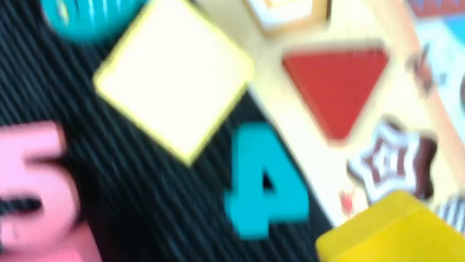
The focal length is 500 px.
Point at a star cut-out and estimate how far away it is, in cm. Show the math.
Location: (390, 161)
Edge pixels: (350, 159), (431, 165)
Span in pixels = sqrt((431 - 350)^2 + (165 - 159)^2) = 81 px
Real span: about 3.0 cm
Distance = focal length * real span / span in pixels = 500 * 3.0 / 81 = 18.5 cm
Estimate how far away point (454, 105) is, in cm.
18.2
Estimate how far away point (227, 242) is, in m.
0.196
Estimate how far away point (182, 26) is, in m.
0.151
